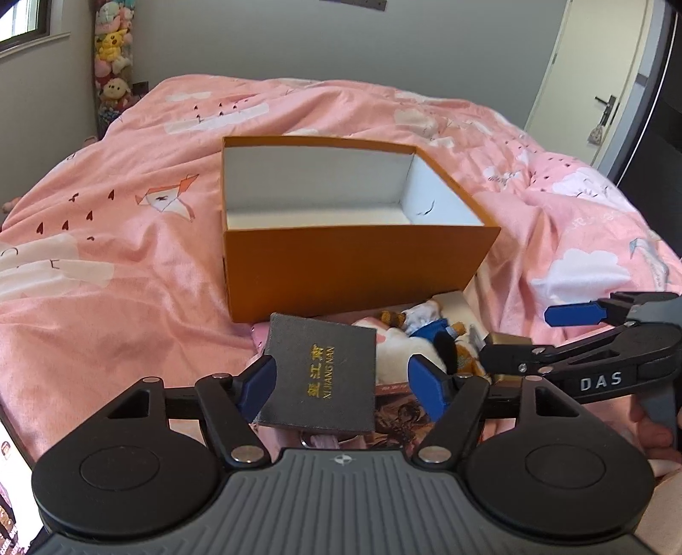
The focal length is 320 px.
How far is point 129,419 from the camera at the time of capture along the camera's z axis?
0.061m

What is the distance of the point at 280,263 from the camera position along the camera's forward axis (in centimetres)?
26.4

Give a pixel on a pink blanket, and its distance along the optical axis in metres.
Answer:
(107, 256), 0.281 metres

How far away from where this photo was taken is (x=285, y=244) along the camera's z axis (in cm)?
25.1

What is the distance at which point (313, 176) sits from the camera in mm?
445

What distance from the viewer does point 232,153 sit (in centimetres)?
37.6

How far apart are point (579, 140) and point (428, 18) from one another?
4.513 ft

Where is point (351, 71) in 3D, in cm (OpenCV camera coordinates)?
(6.0, -139.5, 174.1)

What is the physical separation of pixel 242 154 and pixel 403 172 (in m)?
0.251

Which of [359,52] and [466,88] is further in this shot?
[466,88]

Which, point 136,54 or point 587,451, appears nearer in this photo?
point 587,451

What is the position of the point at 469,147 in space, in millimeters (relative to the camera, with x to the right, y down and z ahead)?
(396, -428, 869)

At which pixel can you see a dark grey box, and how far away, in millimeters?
[322, 376], 192 millimeters

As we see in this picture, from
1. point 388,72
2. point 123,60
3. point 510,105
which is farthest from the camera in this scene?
point 510,105

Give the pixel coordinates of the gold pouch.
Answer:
(507, 342)

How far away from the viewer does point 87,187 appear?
0.358 m

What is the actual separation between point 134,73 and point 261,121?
179.8cm

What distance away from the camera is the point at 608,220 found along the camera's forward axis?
1.123 feet

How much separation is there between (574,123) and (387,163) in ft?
7.522

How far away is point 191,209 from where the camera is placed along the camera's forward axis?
38.3 centimetres
